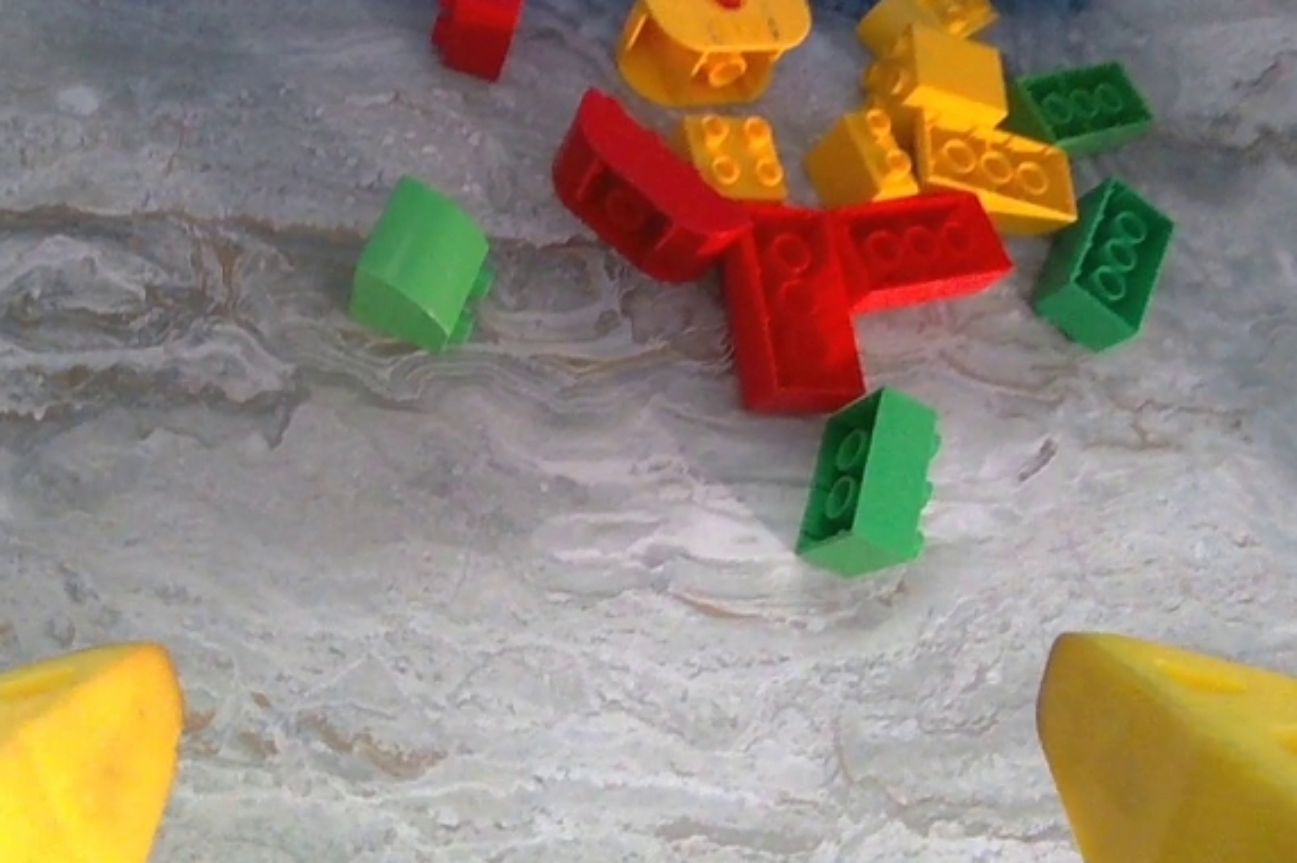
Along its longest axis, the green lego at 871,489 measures 5.5 centimeters.
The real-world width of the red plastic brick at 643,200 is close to 3.6 centimeters.
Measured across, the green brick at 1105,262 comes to 3.8 centimeters.
